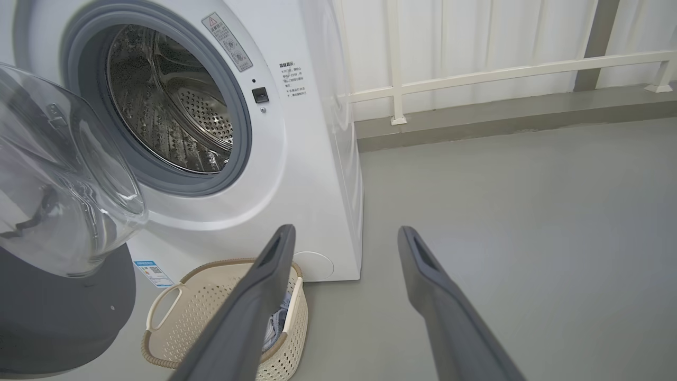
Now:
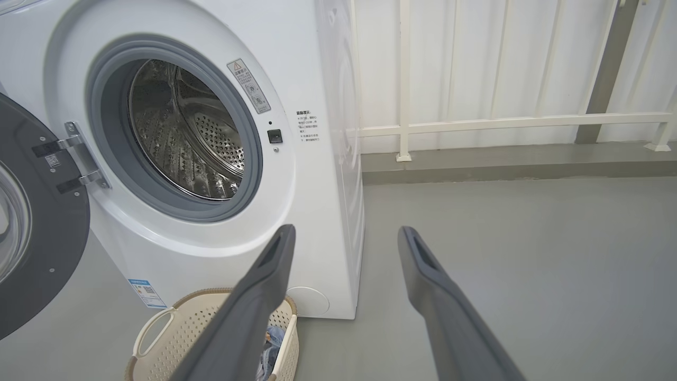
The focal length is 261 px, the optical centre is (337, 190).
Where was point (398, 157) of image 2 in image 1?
[392, 121]
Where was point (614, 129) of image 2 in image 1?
[613, 74]
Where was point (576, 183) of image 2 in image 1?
[576, 132]
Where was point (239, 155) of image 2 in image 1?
[229, 130]
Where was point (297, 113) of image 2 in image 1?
[280, 66]
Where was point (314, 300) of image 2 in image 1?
[319, 264]
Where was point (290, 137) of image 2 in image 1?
[275, 94]
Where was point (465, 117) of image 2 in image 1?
[459, 72]
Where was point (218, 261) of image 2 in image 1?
[219, 234]
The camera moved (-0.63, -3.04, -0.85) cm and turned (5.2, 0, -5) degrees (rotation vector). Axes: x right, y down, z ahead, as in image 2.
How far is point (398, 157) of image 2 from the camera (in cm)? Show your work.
In image 1: (392, 121)
Lens distortion: small
With the camera's turn undone = (392, 121) rotated by (-5.2, 0, 5) degrees = (396, 151)
Disparity in y = 151 - 157 = -6 px, too small to triangulate
Estimated depth: about 119.2 cm
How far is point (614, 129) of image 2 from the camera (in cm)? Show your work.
In image 1: (613, 74)
Lens distortion: too large to triangulate
Estimated depth: about 108.3 cm
